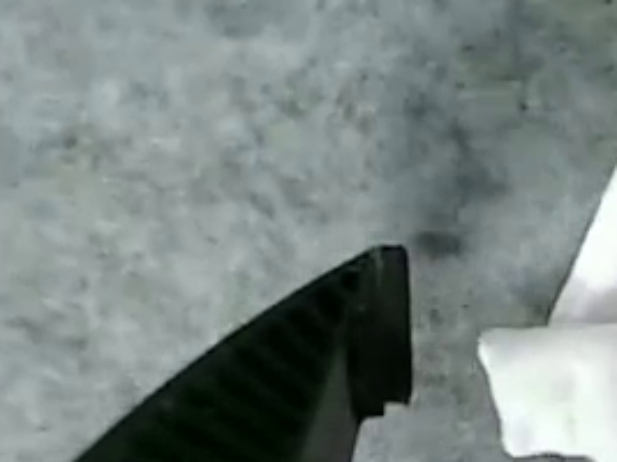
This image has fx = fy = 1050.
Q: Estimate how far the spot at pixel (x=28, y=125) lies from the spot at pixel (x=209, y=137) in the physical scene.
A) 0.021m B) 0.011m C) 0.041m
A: A) 0.021m
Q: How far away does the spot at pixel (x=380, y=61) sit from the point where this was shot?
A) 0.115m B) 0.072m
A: A) 0.115m
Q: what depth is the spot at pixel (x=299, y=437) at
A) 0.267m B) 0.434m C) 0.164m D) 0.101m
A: D) 0.101m
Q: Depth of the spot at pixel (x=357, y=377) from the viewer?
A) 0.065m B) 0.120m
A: B) 0.120m
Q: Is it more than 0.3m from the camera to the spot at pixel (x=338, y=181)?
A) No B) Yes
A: A) No
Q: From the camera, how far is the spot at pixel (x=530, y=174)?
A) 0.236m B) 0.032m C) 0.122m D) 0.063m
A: C) 0.122m
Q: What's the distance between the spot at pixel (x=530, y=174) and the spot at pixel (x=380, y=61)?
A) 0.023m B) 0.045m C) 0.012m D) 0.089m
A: A) 0.023m
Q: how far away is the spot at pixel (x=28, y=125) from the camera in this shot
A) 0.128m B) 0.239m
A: A) 0.128m
